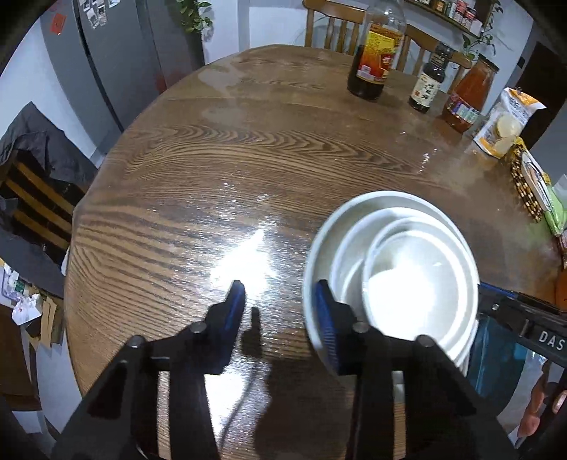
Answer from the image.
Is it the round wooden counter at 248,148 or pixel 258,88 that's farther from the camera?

Pixel 258,88.

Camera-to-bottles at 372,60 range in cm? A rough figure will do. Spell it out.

Twenty-three centimetres.

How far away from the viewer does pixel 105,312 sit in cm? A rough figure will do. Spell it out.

Fourteen centimetres.

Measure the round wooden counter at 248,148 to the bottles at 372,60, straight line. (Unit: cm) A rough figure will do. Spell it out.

Twenty-four centimetres.

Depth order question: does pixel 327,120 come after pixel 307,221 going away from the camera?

Yes.

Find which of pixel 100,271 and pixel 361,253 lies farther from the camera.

Pixel 100,271.

